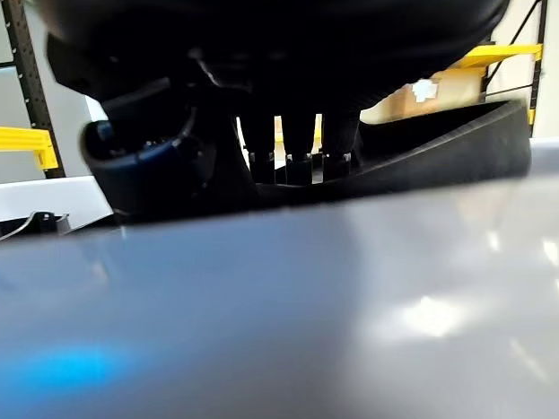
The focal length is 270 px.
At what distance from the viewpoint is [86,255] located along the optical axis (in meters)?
0.07

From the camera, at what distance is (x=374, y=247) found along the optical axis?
0.07 m

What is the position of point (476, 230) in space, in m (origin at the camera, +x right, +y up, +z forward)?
(0.054, -0.006, 0.076)

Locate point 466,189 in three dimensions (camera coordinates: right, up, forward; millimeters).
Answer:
(61, 6, 90)

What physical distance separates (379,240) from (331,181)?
20 millimetres

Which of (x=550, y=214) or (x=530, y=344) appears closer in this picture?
(x=530, y=344)

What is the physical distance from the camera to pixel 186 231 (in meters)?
0.07

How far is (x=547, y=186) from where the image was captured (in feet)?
0.43

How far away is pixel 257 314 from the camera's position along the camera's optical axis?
0.05 m

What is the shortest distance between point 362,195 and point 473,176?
4.5 centimetres

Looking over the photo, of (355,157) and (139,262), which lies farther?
(355,157)

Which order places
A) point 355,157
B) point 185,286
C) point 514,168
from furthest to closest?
point 355,157
point 514,168
point 185,286

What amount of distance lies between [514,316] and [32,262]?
0.423 ft

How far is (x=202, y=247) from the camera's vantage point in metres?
0.07

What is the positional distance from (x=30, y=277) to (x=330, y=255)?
73 mm

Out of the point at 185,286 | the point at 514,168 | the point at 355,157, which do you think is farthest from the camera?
the point at 355,157

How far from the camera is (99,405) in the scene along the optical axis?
41 mm

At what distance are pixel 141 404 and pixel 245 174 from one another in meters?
0.05

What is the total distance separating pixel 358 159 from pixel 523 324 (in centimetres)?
10.4

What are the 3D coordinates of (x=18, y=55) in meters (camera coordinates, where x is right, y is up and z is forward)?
(-0.679, 0.401, 0.700)

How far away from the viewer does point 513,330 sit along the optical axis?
71 mm

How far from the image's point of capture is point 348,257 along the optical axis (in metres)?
0.07

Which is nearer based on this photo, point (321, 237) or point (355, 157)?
point (321, 237)
